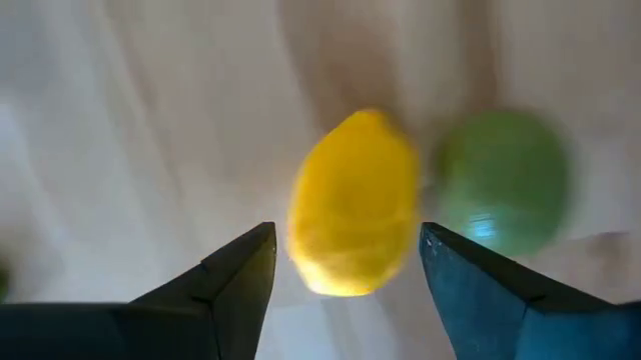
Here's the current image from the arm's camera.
Horizontally, is the gripper to the left or right of the green toy near (503, 180) in the frame?
left
Is the lemon-shaped toy near (355, 203) misaligned with the gripper's pointing axis by more than 30mm? Answer yes or no.
no
